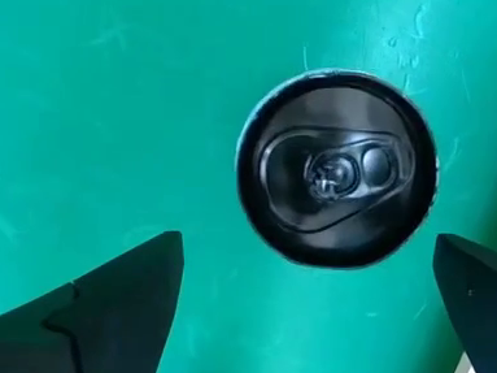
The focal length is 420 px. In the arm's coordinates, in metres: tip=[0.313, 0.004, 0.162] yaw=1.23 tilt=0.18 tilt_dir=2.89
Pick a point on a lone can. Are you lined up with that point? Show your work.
Lone can: at (336, 185)
Spot straight below the gripper: (309, 237)
Error right in the image ≈ 0.007 m
Error up in the image ≈ 0.015 m
Image right, in the arm's axes = (cos(yaw), sin(yaw)) = (cos(1.23), sin(1.23)) = (0.334, 0.942)
Image up, in the arm's axes = (-sin(yaw), cos(yaw)) = (-0.942, 0.334)
Move = error right × image right + error up × image up = 0.007 × (0.334, 0.942) + 0.015 × (-0.942, 0.334) = (-0.012, 0.012) m
Goal = tip + move = (0.313, 0.004) + (-0.012, 0.012) = (0.301, 0.016) m
Length of the move = √((-0.012)² + 0.012²) = 0.017 m
Lined up (within 0.02 m)? 0.017 < 0.02, so yes
